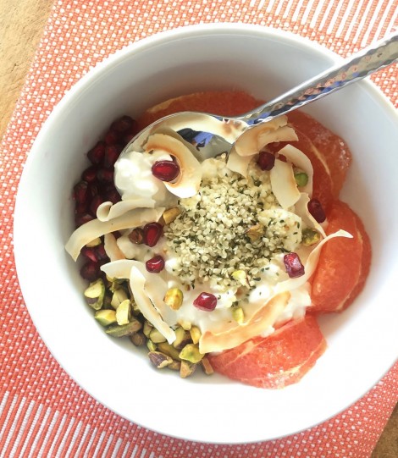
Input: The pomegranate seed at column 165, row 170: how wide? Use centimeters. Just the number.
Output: 0.7
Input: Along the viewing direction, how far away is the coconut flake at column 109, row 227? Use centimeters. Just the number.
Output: 34.9
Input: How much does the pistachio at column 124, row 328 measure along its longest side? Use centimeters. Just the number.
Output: 1.4
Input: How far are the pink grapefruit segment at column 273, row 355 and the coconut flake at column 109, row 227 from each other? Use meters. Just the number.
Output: 0.081
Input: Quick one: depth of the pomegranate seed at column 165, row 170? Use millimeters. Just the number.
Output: 340
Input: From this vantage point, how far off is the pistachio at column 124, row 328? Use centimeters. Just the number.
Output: 35.5
